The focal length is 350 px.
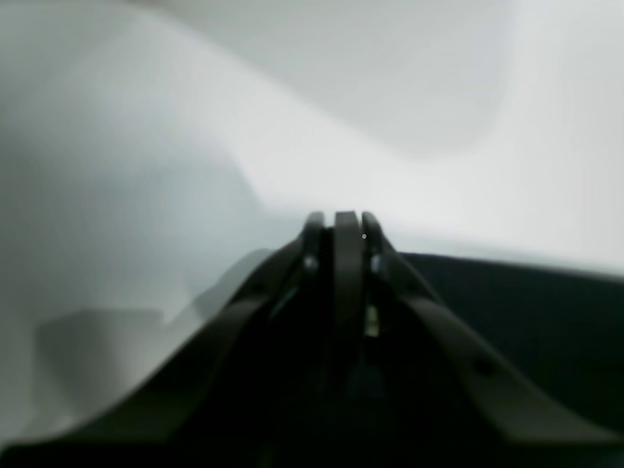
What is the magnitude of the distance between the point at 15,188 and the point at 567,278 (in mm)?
253

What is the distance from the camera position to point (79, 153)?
170 millimetres

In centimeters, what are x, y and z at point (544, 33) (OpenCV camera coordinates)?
(12.5, -10.8, 18.1)

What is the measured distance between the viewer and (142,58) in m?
0.177

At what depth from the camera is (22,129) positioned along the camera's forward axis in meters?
0.172

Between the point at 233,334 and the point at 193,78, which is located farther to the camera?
the point at 193,78

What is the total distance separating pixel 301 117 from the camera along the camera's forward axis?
173mm

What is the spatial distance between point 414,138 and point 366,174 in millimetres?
31

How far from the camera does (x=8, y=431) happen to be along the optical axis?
0.151m

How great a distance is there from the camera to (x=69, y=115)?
0.173m

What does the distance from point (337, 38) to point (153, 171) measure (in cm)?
11.2

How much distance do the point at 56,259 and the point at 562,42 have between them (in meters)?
0.273

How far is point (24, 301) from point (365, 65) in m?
0.190

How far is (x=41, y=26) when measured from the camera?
7.13 inches

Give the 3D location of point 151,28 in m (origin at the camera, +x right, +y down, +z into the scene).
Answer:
(-0.078, -0.100, 0.179)

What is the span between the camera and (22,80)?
17.6cm

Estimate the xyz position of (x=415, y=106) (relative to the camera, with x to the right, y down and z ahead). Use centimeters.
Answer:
(5.2, -6.4, 17.5)

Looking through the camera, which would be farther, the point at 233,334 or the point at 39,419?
the point at 39,419

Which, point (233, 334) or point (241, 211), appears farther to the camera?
point (241, 211)

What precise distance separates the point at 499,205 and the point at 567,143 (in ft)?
0.169

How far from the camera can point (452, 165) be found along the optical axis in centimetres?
17.0
